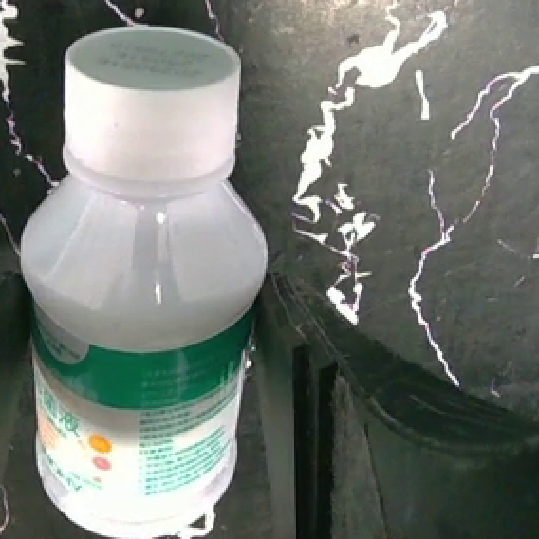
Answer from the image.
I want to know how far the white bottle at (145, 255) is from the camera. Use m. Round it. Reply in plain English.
The distance between the lens and the white bottle at (145, 255) is 0.12 m.

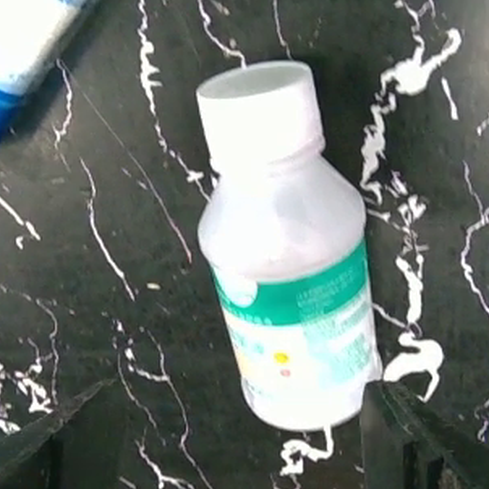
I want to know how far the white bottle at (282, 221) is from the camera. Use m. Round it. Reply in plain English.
The distance between the lens and the white bottle at (282, 221) is 0.16 m.

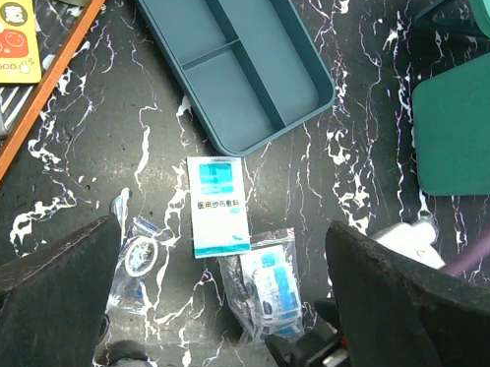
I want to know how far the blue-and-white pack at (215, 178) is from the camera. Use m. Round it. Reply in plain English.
The distance between the lens and the blue-and-white pack at (215, 178) is 0.40 m.

